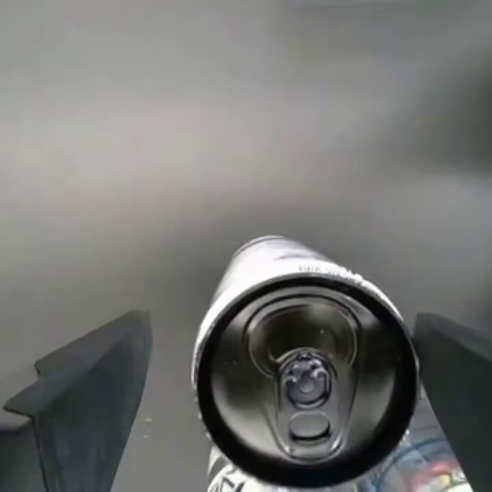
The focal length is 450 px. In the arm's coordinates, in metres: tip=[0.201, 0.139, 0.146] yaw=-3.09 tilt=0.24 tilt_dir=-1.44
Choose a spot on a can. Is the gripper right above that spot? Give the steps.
Can: at (305, 366)
Where the gripper would land: (284, 320)
Offset right in the picture: about 0.005 m
Offset up in the picture: about -0.011 m
Picture right, in the arm's axes = (cos(yaw), sin(yaw)) = (cos(-3.09), sin(-3.09)) = (-0.999, -0.052)
Picture up, in the arm's axes = (-sin(yaw), cos(yaw)) = (0.052, -0.999)
Move = offset right * picture right + offset up * picture up = 0.005 * (-0.999, -0.052) + (-0.011) * (0.052, -0.999) = (-0.006, 0.011) m
Target = tip + move = (0.201, 0.139) + (-0.006, 0.011) = (0.195, 0.150) m
Distance to move = sqrt((-0.006)^2 + 0.011^2) = 0.013 m
Lined up (within 0.02 m)? 0.013 < 0.02, so yes
